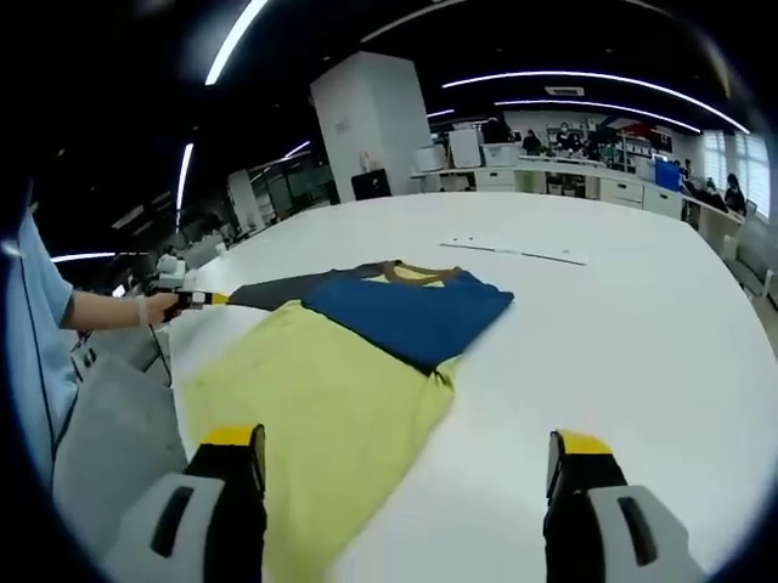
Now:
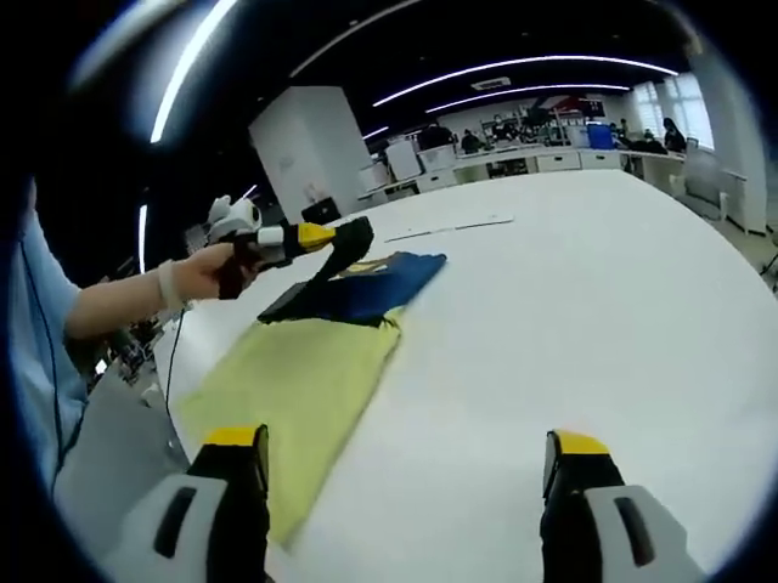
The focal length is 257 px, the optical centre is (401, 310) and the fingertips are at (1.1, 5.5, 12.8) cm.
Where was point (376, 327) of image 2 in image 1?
[425, 375]
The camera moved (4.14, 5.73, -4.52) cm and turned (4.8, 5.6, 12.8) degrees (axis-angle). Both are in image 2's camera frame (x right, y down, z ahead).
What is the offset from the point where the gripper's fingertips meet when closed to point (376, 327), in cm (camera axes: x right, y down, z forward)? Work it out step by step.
Same point in image 1: (425, 375)
Lens distortion: small
With the camera's turn undone = (425, 375) rotated by (-4.8, -5.6, -12.8) degrees = (417, 393)
Parallax in y = 393 − 327 = 66 px
Pixels from centre = 393 − 310 = 83 px
Depth = (focal length × move down − pixels from centre × move ahead) / parallax = (257 × 5.73 − 83 × (-4.52)) / 66 = (1472.61 − (-375.16)) / 66 = 1847.77 / 66 = 28.0 cm
Right of the camera = (x − centre x) × depth / focal length = (376 − 401) × 28.0 / 257 = -2.7 cm
Down from the camera = (y − centre y) × depth / focal length = (327 − 310) × 28.0 / 257 = 1.9 cm
Offset = (right, down, depth) − fingertips = (-2.7, 1.9, 28.0) − (1.1, 5.5, 12.8) = (-3.8, -3.6, 15.2) cm
If I closed now, would that point be between the fingertips? no
